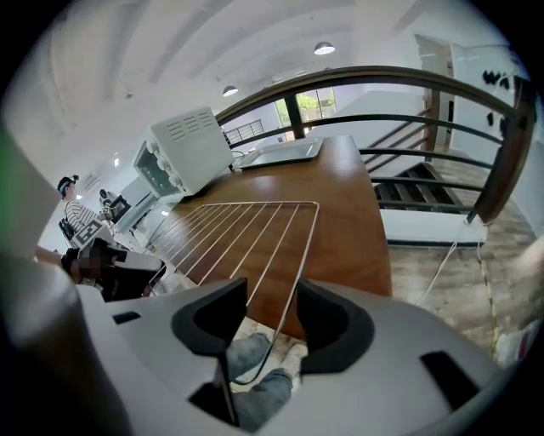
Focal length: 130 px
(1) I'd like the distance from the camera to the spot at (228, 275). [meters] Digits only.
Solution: 0.154
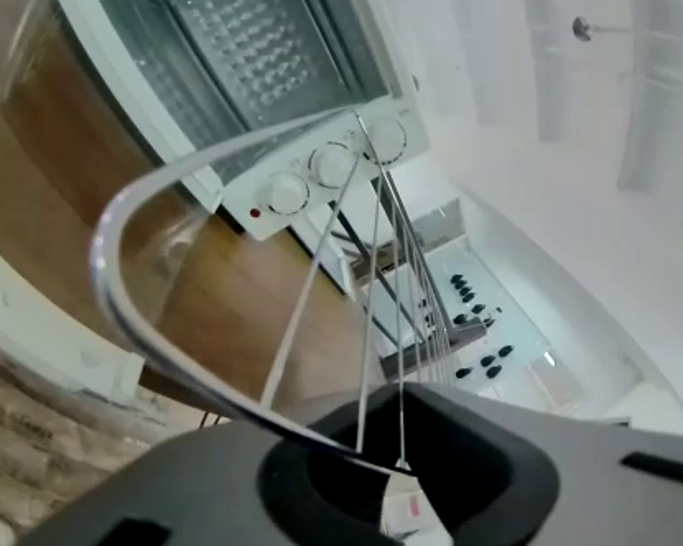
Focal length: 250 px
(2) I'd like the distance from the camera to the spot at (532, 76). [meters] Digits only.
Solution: 1.984
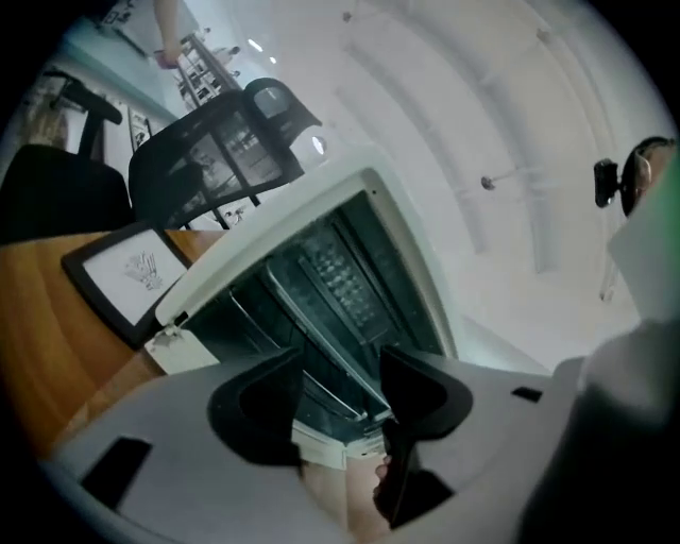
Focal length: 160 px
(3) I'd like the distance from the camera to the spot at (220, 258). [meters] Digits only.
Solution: 0.097
